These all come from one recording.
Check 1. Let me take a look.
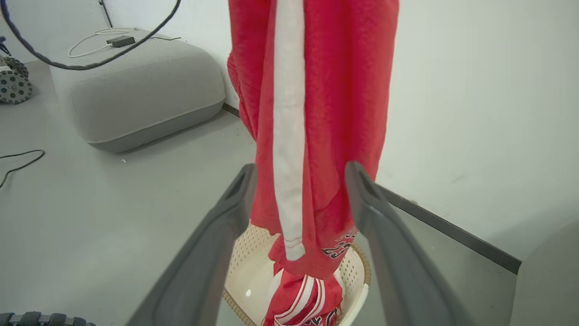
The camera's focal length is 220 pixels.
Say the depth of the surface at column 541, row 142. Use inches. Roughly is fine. 14
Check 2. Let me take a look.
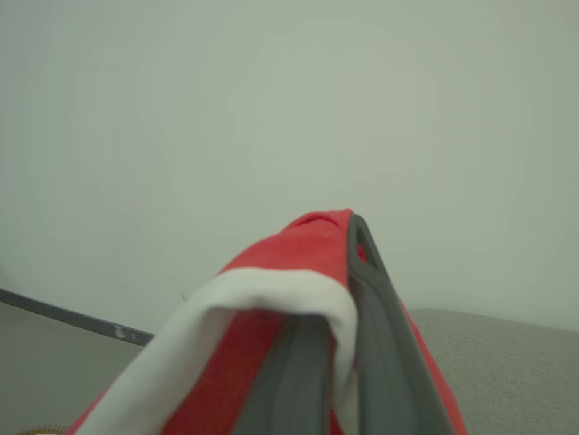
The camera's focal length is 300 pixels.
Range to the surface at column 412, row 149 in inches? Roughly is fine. 19
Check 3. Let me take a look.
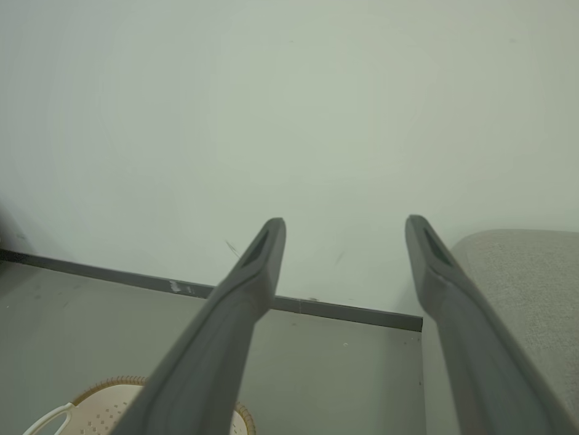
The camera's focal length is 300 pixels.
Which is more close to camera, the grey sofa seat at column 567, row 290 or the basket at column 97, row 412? grey sofa seat
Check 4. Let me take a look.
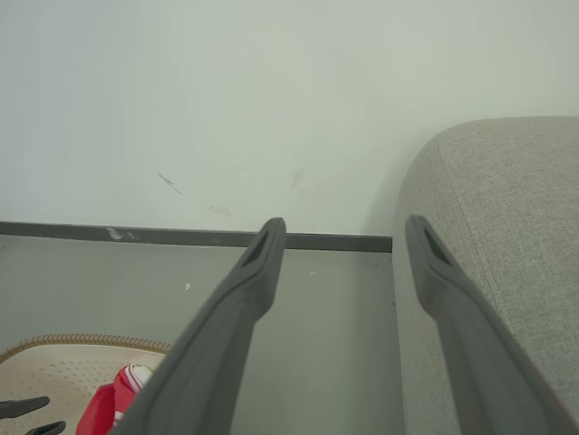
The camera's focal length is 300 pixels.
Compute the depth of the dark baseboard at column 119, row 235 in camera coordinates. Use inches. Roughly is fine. 29
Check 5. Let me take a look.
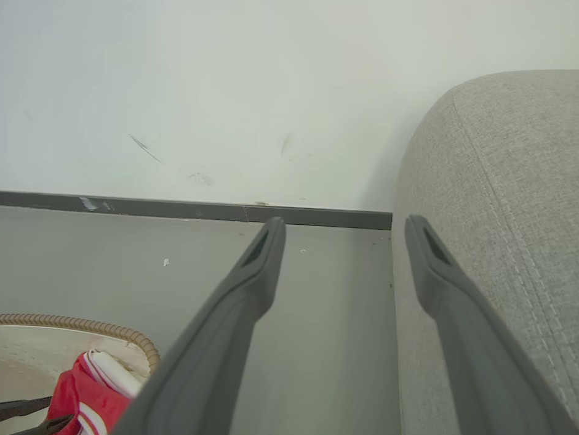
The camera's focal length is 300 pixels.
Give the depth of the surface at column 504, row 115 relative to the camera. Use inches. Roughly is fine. 8
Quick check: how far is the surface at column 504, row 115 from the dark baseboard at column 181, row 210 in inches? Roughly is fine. 22
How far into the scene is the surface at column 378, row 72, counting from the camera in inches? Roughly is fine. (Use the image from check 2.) 18
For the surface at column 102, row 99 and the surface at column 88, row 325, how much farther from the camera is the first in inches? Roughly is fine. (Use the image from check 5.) 8
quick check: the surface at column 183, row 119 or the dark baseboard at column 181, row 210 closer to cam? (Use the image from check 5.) surface at column 183, row 119
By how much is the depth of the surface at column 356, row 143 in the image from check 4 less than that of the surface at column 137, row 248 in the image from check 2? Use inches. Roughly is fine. 10
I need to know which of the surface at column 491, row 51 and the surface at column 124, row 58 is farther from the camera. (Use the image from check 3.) surface at column 124, row 58
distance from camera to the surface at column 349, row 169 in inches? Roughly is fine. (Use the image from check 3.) 20
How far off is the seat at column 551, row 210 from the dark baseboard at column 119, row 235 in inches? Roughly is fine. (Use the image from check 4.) 31
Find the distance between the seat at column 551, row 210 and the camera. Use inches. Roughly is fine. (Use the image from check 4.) 8
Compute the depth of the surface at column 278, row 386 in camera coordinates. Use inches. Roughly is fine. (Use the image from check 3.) 23
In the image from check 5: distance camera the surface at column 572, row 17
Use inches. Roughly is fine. 11
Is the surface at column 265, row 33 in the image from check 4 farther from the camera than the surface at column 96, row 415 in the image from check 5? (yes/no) Yes.
